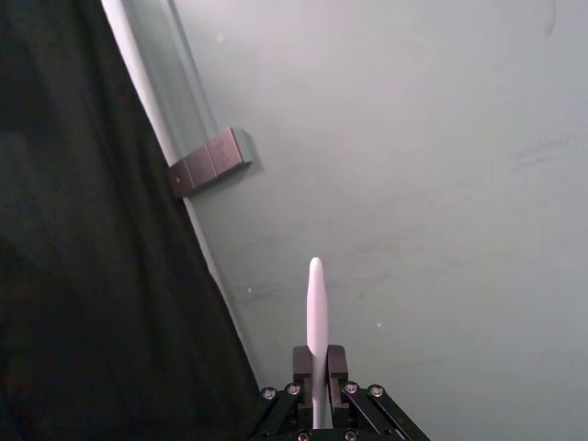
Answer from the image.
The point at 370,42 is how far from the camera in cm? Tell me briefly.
It's 68.3 centimeters away.
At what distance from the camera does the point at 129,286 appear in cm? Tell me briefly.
Its depth is about 92.2 centimeters.
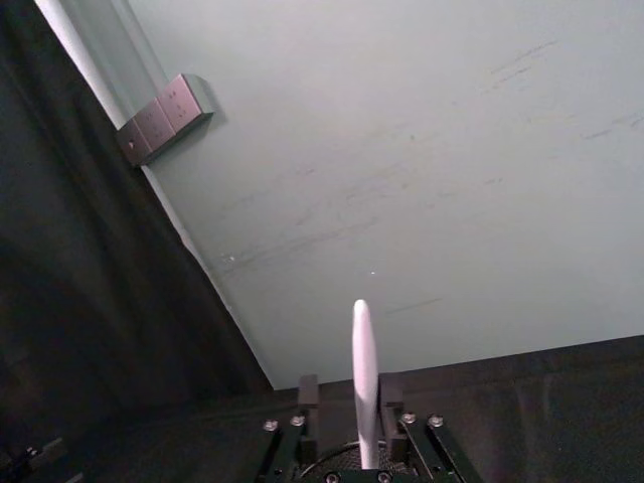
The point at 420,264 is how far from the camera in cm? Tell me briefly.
It's 76.7 centimeters away.
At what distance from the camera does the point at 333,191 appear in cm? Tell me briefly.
Its depth is about 79.0 centimeters.
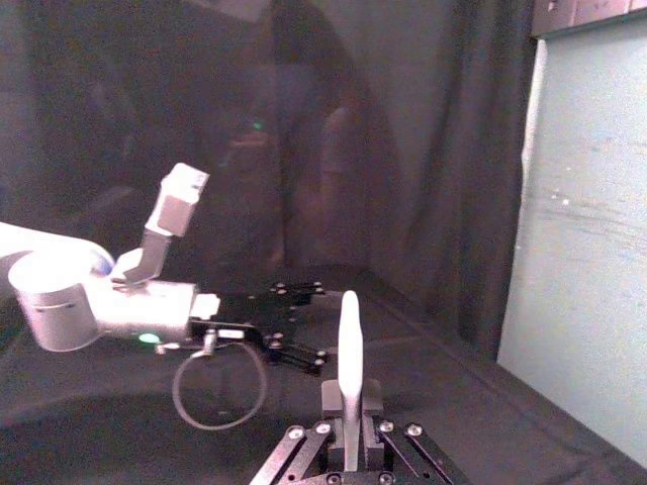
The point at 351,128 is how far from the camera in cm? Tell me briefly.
It's 82.9 centimeters away.
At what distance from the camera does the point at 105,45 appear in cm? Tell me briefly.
Its depth is about 68.4 centimeters.
